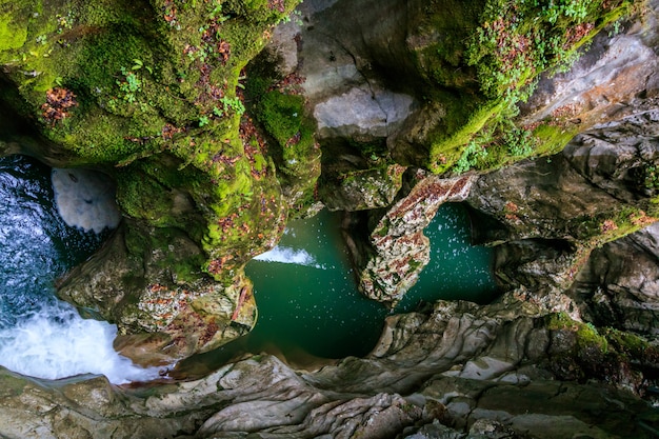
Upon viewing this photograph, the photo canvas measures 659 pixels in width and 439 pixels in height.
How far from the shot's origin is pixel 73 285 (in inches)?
352

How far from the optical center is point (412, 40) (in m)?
5.65

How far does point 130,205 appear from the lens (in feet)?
24.4

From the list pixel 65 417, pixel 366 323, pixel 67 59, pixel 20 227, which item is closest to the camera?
pixel 67 59

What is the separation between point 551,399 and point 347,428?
3657mm

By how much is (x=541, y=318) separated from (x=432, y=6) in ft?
25.6

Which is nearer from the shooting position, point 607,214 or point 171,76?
point 171,76

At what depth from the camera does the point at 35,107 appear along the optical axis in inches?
208

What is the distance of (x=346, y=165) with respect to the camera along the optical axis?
29.8ft

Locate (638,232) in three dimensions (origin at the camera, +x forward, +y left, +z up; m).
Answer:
(11.56, -8.03, -0.33)

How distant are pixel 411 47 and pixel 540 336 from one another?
7.33m

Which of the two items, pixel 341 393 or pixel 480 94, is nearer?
pixel 480 94

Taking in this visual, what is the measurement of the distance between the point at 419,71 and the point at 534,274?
9521 mm

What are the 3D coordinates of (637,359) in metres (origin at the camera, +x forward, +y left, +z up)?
(8.59, -5.95, -2.71)

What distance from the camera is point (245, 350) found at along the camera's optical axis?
11.5m

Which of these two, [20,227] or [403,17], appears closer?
[403,17]

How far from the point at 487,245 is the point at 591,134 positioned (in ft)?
17.2

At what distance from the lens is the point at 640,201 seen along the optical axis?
971 centimetres

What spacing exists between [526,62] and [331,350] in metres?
9.42

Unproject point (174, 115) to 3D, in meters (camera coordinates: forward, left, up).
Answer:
(5.66, 1.97, 1.33)

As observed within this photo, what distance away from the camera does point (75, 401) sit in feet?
25.2

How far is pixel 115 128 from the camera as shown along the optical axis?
19.0 ft

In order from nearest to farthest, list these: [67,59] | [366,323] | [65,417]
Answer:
1. [67,59]
2. [65,417]
3. [366,323]
